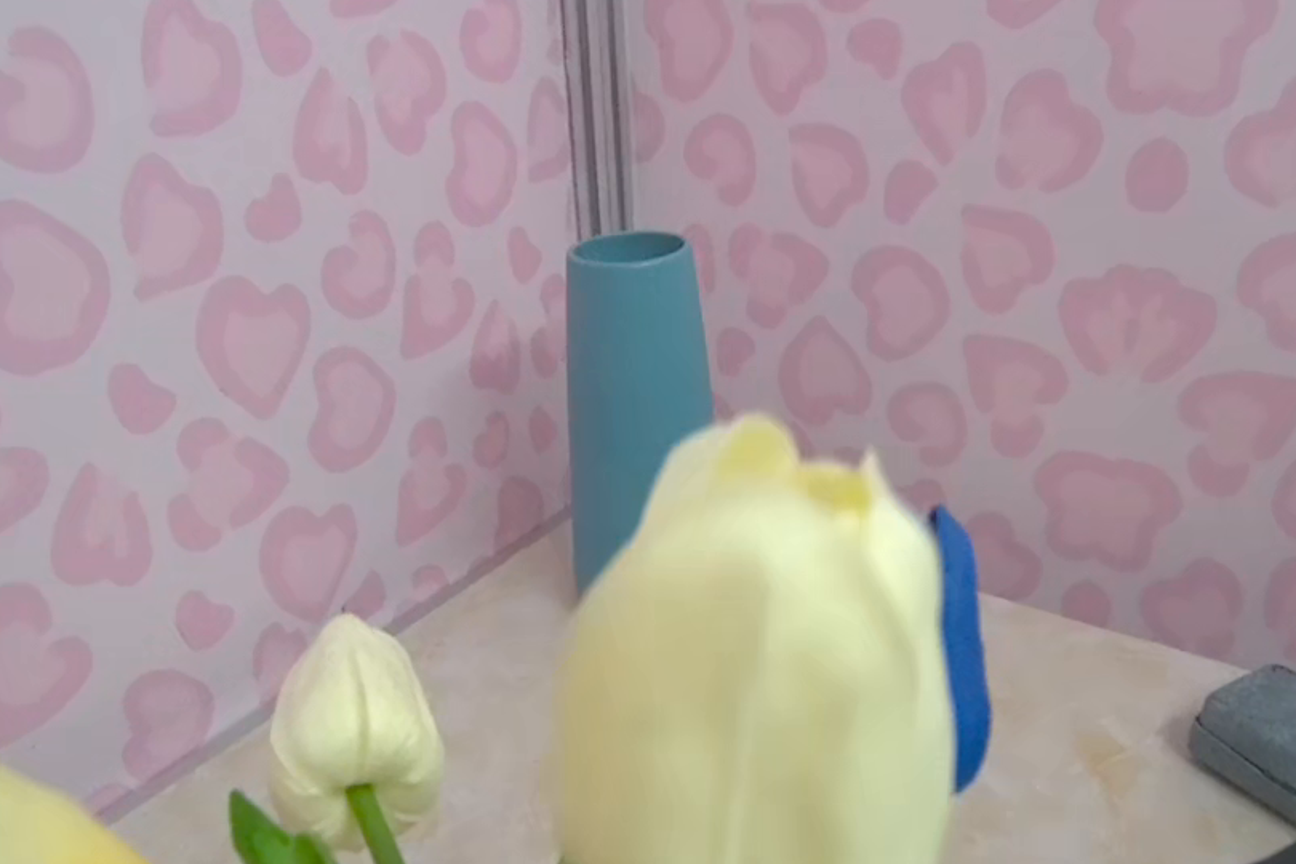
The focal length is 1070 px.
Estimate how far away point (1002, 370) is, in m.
0.710
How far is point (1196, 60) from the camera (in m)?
0.578
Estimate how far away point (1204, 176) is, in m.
0.599
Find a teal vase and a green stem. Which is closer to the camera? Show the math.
Teal vase: pixel (636, 311), depth: about 59.4 cm
Green stem: pixel (370, 810), depth: about 20.2 cm
Comparison: 20.2 < 59.4
Closer: green stem
